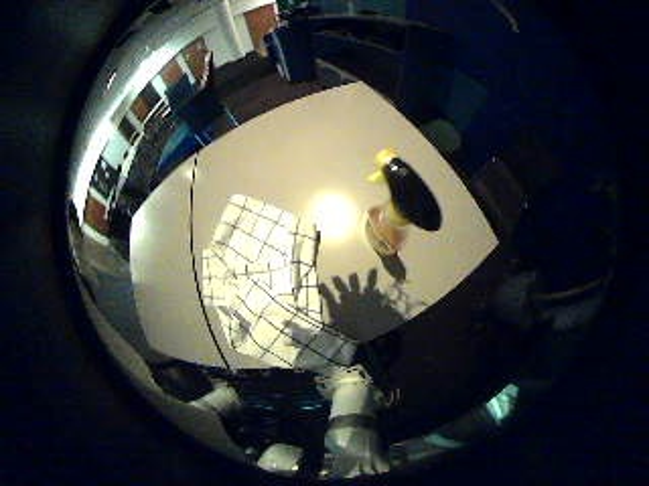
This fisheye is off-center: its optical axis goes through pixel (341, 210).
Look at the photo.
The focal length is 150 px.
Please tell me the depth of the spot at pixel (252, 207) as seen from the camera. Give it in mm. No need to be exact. Roughly 362 mm.
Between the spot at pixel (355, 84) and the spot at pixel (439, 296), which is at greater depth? The spot at pixel (355, 84).
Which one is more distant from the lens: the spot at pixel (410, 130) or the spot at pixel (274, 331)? The spot at pixel (410, 130).
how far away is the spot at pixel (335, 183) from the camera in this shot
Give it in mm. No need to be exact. Roughly 387 mm.
